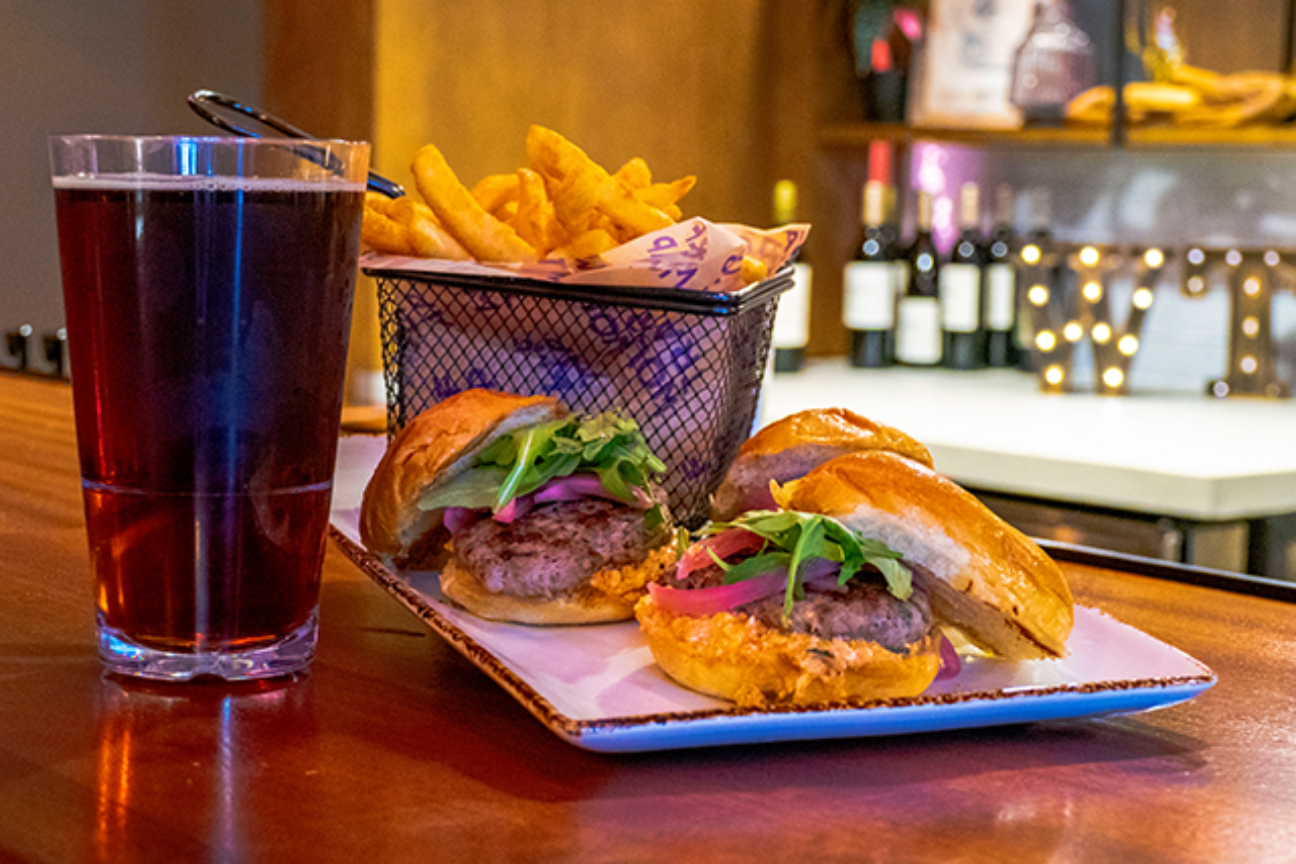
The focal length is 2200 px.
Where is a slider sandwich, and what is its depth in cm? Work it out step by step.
Pixel: (851, 589)
Edge pixels: (640, 618), (1054, 565)
Span in pixels = sqrt((1054 - 640)^2 + (618 - 565)^2) = 417 px
True span ≈ 10.8 cm
Distance = focal length * true span / span in pixels = 2200 * 10.8 / 417 = 57.0 cm
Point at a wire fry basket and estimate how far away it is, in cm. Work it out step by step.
Pixel: (588, 357)
Edge pixels: (381, 320), (758, 389)
Span in pixels = sqrt((758 - 381)^2 + (389 - 320)^2) = 383 px
True span ≈ 13.3 cm
Distance = focal length * true span / span in pixels = 2200 * 13.3 / 383 = 76.4 cm
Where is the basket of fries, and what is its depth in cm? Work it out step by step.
Pixel: (580, 306)
Edge pixels: (365, 237), (766, 359)
Span in pixels = sqrt((766 - 365)^2 + (359 - 237)^2) = 419 px
True span ≈ 14.5 cm
Distance = focal length * true span / span in pixels = 2200 * 14.5 / 419 = 76.1 cm
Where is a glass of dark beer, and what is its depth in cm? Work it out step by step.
Pixel: (209, 387)
Edge pixels: (205, 674), (209, 140)
Span in pixels = sqrt((209 - 205)^2 + (674 - 140)^2) = 534 px
True span ≈ 13.6 cm
Distance = focal length * true span / span in pixels = 2200 * 13.6 / 534 = 56.0 cm
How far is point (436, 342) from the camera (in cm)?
77.0
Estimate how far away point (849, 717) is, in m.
0.526
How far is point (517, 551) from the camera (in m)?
0.629
